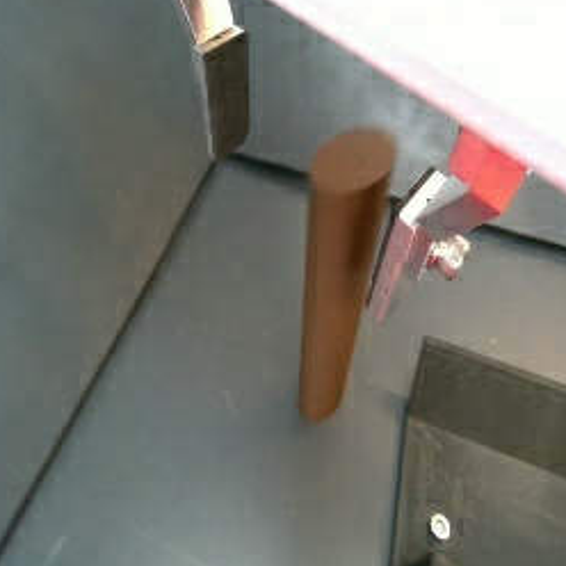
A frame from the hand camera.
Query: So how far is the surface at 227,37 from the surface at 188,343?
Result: 0.184 metres
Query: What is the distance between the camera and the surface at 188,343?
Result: 0.263 metres
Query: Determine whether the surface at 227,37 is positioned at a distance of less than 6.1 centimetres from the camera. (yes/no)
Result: no
